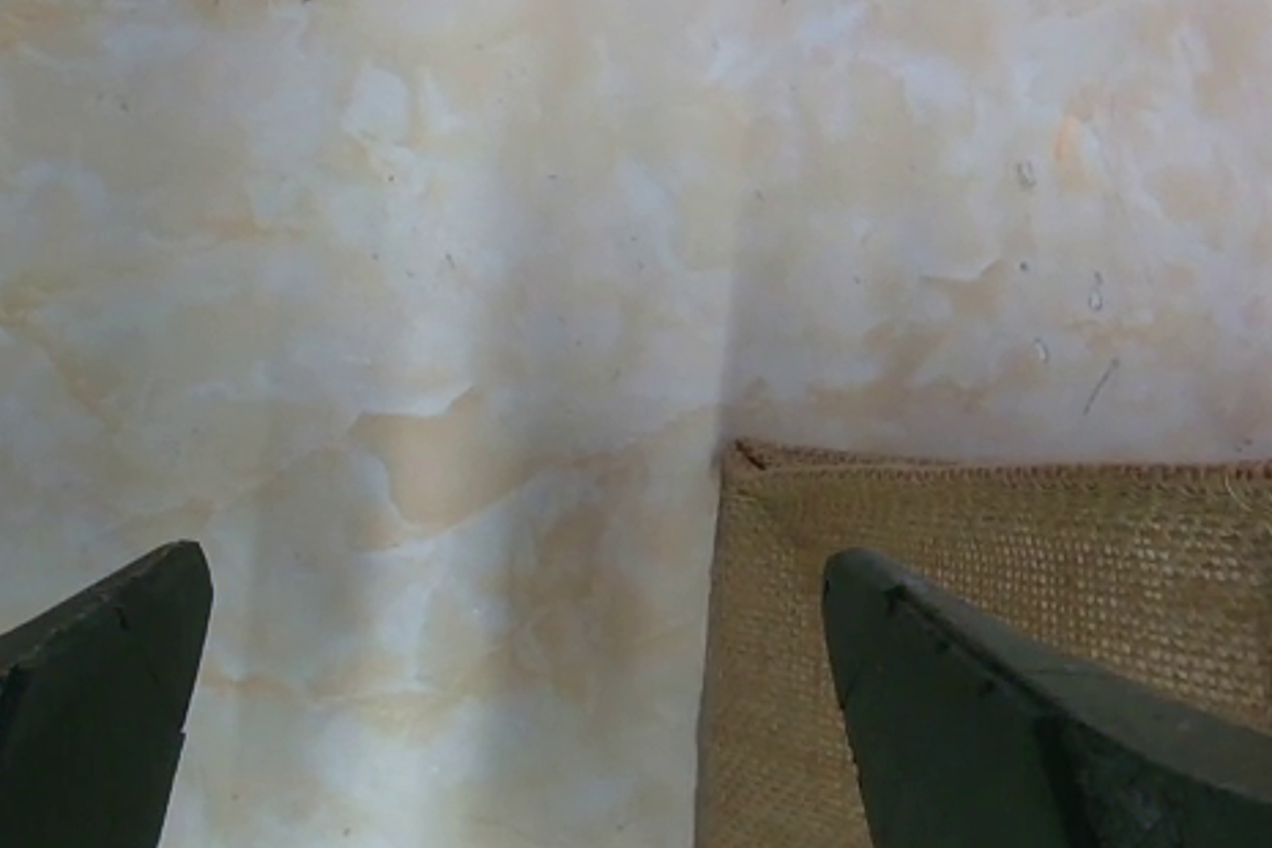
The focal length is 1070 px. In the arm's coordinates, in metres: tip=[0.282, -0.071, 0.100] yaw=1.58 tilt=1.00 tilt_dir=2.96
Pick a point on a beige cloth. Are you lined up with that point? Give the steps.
Beige cloth: pixel (1210, 581)
Where the gripper would land if it went straight down: (406, 568)
Offset right in the picture ≈ 0.085 m
Offset up in the picture ≈ -0.001 m
Picture right, in the arm's axes = (cos(yaw), sin(yaw)) = (cos(1.58), sin(1.58)) = (-0.009, 1.000)
Picture up, in the arm's axes = (-sin(yaw), cos(yaw)) = (-1.000, -0.009)
Move = offset right * picture right + offset up * picture up = 0.085 * (-0.009, 1.000) + (-0.001) * (-1.000, -0.009) = (0.000, 0.085) m
Target = tip + move = (0.282, -0.071) + (0.000, 0.085) = (0.282, 0.014) m
Length of the move = sqrt(0.000^2 + 0.085^2) = 0.085 m
Lined up (within 0.02 m)? 0.085 >= 0.02, so no
